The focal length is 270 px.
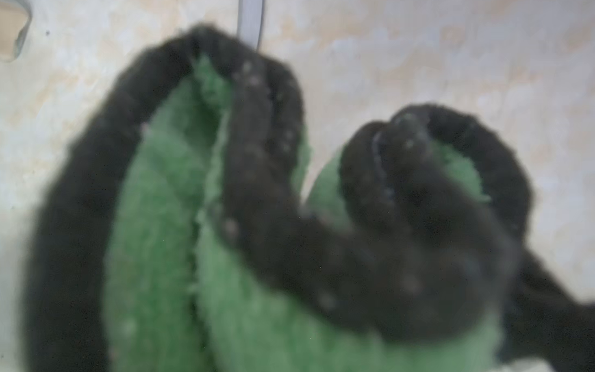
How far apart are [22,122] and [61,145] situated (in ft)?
0.136

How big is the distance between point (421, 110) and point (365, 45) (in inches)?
4.05

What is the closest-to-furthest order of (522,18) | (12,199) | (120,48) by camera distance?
(522,18), (120,48), (12,199)

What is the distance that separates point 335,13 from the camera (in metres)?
0.173

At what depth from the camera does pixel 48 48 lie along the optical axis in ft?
0.642

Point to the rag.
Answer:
(260,287)

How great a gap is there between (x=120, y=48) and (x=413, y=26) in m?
0.192

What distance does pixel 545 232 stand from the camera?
7.09 inches

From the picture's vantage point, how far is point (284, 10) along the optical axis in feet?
0.575

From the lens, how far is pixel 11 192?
0.222 m

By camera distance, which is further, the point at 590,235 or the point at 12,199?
the point at 12,199

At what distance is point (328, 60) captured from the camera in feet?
0.582

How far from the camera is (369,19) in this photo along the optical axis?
17.1 cm

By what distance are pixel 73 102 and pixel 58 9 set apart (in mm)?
60

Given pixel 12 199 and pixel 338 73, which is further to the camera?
pixel 12 199

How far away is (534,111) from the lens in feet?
0.560

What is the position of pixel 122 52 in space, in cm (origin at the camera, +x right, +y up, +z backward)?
(-12.7, 8.9, -19.1)

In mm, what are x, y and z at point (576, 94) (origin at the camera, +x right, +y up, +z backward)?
(145, 44, -167)
